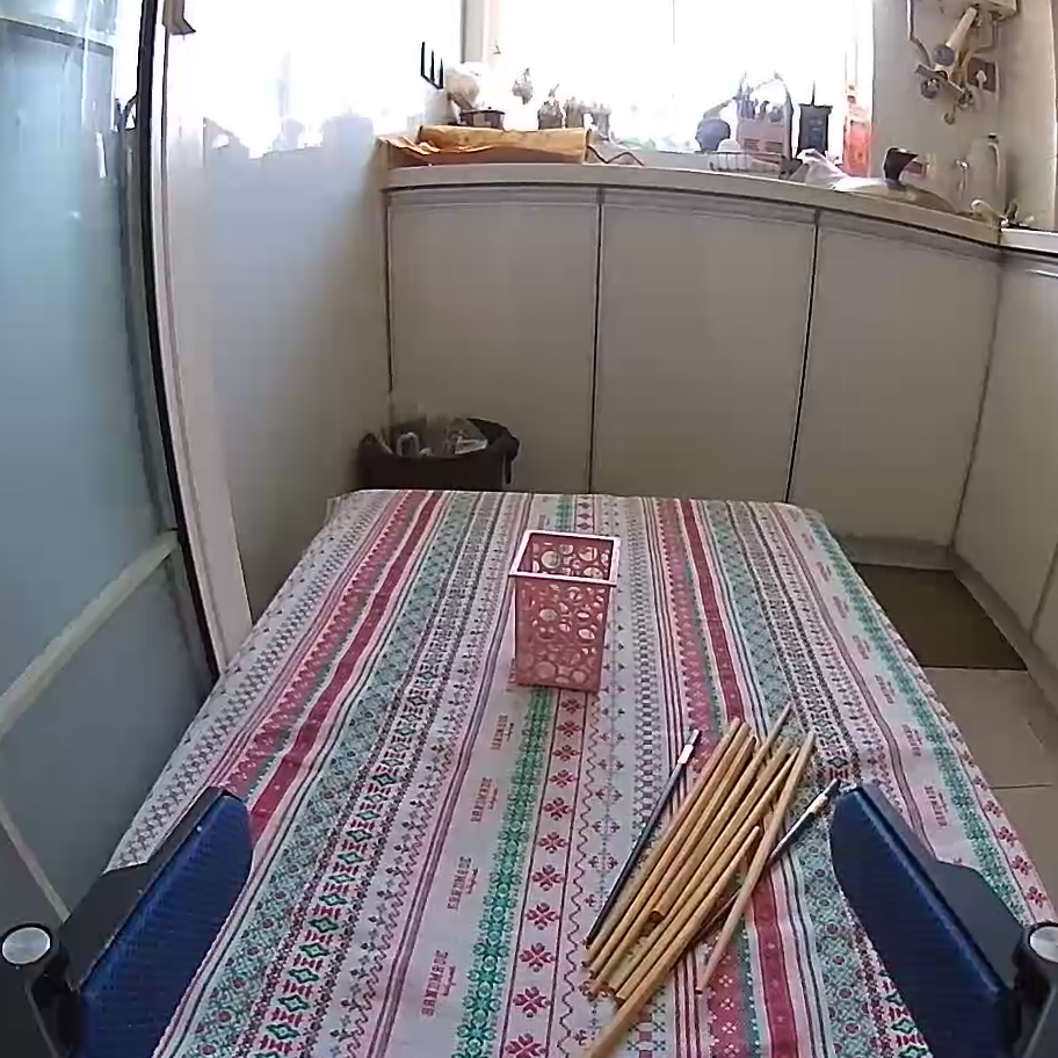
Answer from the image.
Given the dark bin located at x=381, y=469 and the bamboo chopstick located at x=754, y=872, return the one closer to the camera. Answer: the bamboo chopstick
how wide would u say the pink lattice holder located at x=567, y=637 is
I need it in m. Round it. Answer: 0.07 m
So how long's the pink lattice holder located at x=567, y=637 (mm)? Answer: 122 mm
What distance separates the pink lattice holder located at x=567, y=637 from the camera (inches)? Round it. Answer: 21 in
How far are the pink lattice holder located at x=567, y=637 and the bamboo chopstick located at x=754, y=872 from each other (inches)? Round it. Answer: 9 in
